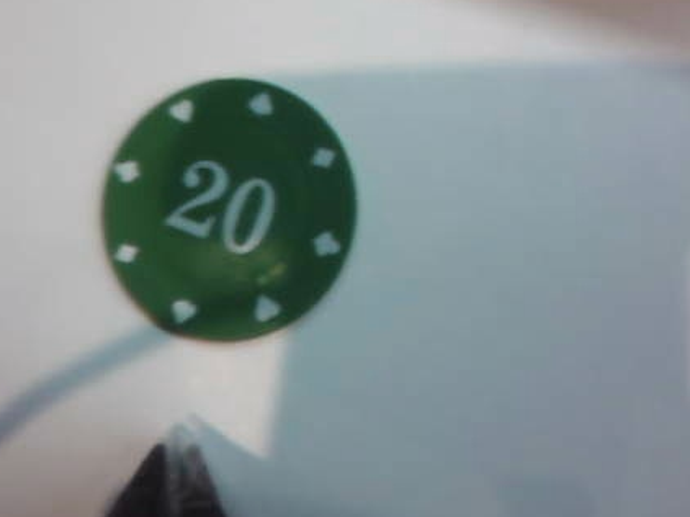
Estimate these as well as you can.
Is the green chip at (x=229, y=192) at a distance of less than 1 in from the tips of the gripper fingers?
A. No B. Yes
A. No
